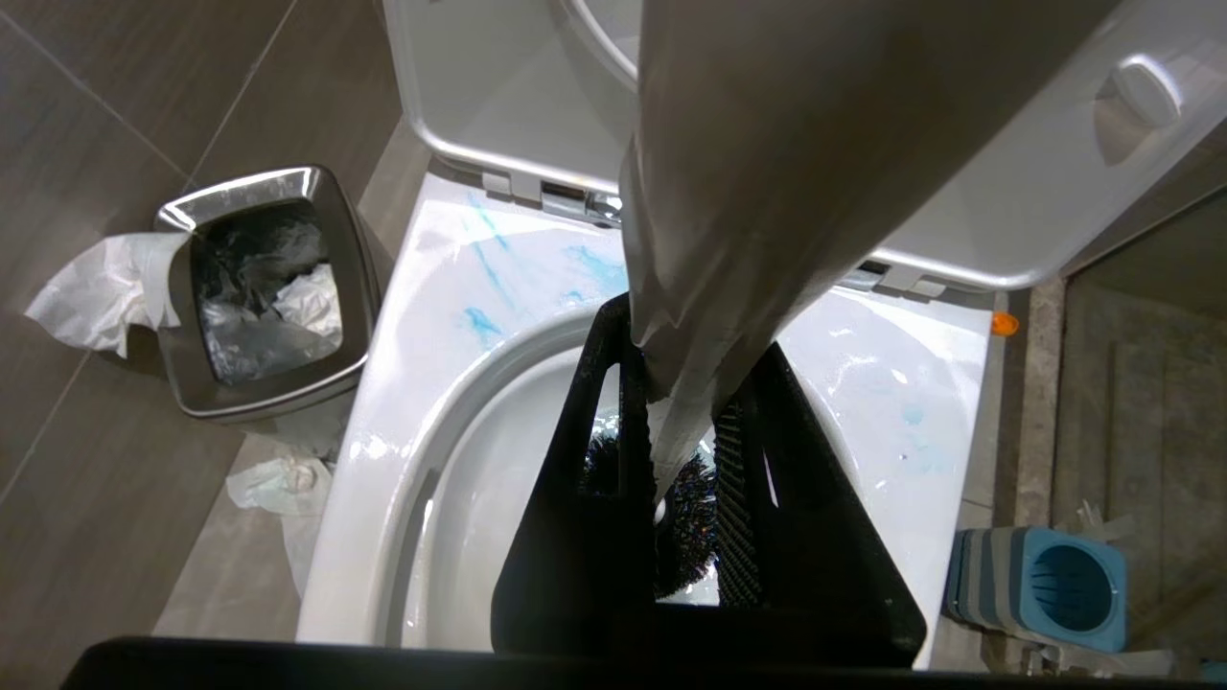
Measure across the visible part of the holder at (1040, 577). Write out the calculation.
Real span ≈ 10.9 cm
Edge pixels: (1032, 640), (1047, 528)
Span in the image = √((1047 − 1032)² + (640 − 528)²) = 113 px
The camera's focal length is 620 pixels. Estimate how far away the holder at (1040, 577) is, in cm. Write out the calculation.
Depth = focal length × real span ÷ span in the image = 620 × 10.9 ÷ 113 = 59.8 cm
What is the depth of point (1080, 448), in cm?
77.2
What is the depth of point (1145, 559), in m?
0.745
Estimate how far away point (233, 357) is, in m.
0.537
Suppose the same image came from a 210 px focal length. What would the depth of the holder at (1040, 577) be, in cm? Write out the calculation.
Depth = focal length × real span ÷ span in the image = 210 × 10.9 ÷ 113 = 20.3 cm
